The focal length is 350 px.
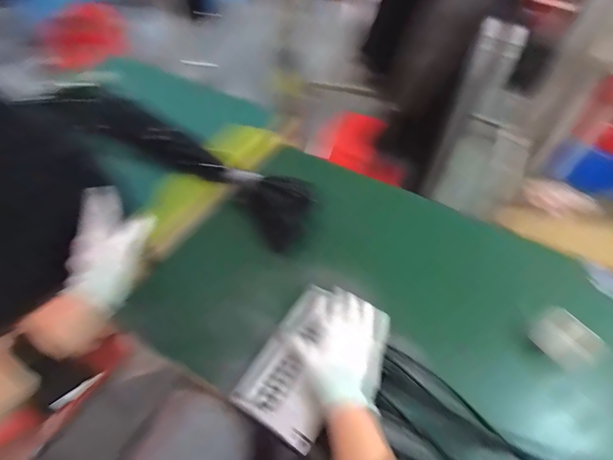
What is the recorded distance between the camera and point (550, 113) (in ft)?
3.398

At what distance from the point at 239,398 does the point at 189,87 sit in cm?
85.8

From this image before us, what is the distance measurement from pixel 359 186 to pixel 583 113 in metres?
0.766

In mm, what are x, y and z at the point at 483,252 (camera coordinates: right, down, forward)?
(315, 40, 625)

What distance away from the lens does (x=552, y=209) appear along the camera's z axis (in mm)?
1404

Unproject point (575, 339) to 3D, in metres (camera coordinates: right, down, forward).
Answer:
(0.377, 0.153, 0.493)

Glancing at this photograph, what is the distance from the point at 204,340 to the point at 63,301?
252mm

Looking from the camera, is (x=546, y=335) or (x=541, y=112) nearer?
(x=546, y=335)

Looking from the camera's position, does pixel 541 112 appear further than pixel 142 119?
Yes

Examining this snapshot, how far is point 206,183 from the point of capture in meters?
0.669

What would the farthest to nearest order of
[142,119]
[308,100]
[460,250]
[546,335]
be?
[308,100] > [142,119] > [460,250] > [546,335]

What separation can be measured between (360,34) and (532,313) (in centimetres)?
160.6

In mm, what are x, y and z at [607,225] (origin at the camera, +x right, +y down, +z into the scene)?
(1100, -15, 1283)

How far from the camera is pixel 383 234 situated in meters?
0.656

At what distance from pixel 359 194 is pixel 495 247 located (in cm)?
25.5

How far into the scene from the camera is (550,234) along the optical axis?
139.2 cm

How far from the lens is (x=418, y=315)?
2.127ft

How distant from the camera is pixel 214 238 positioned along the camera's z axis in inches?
22.94

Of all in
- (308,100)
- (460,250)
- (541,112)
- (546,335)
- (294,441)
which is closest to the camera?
(294,441)

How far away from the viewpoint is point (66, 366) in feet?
1.243

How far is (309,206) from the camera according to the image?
2.070 feet

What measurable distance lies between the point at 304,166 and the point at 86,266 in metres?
0.386

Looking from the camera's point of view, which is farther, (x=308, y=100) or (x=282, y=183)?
(x=308, y=100)
